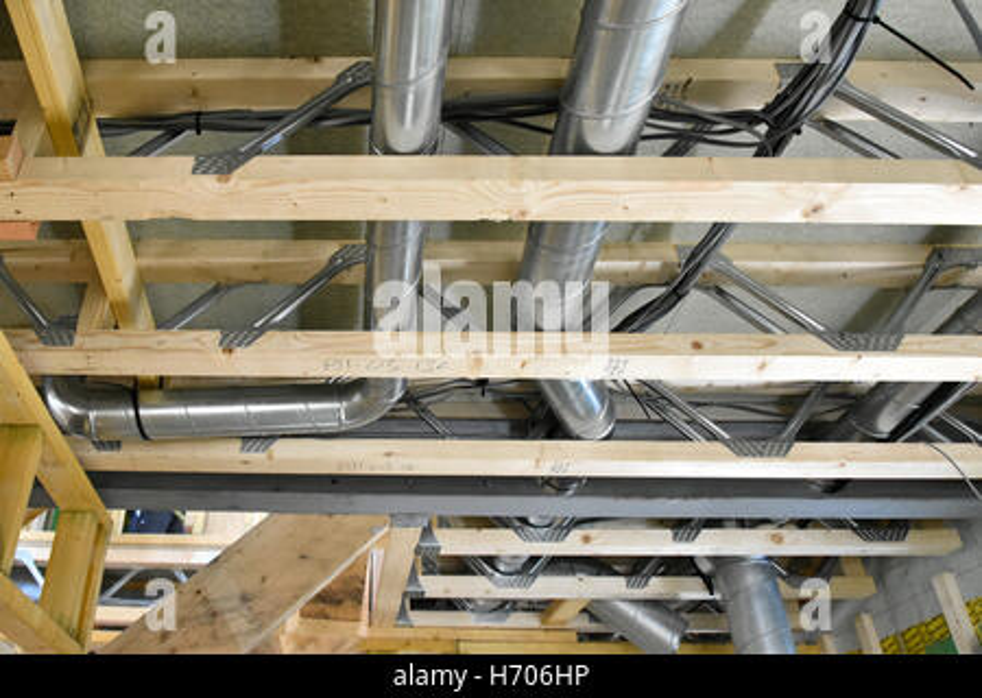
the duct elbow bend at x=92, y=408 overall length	24 centimetres
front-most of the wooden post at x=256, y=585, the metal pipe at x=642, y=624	The wooden post
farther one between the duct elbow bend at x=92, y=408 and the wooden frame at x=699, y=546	The wooden frame
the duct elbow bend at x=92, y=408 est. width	13 centimetres
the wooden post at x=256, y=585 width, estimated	26 centimetres
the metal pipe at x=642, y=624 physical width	16 centimetres
